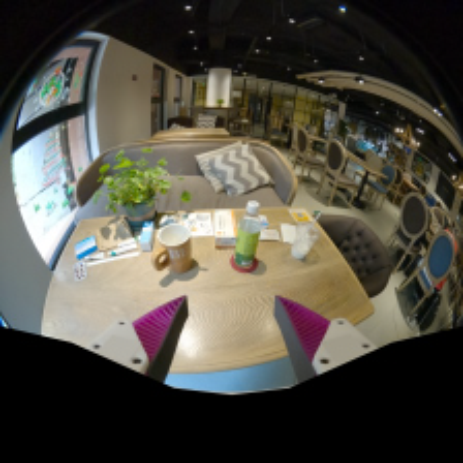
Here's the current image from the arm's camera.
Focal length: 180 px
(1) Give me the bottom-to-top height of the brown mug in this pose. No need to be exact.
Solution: 127 millimeters
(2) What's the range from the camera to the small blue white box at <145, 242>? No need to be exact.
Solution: 556 millimeters
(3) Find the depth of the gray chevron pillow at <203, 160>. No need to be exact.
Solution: 1413 millimeters
